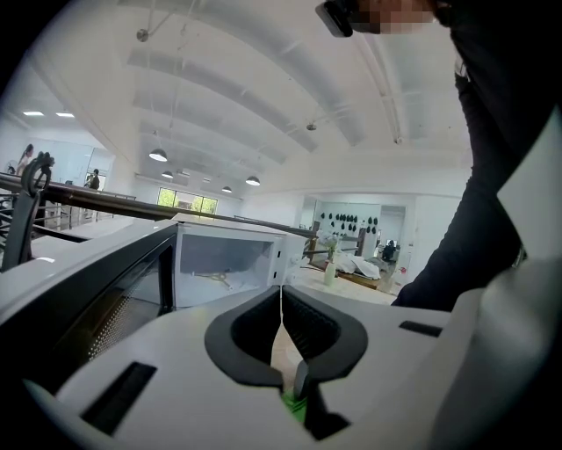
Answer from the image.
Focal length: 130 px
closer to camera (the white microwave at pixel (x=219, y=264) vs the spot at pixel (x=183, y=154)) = white microwave at pixel (x=219, y=264)
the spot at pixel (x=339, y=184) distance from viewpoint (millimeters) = 3482
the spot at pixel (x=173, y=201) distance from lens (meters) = 5.190
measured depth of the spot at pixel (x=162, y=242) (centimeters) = 16.3
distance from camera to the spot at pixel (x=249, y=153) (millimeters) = 4606
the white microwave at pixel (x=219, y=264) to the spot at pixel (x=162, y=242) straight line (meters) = 0.403
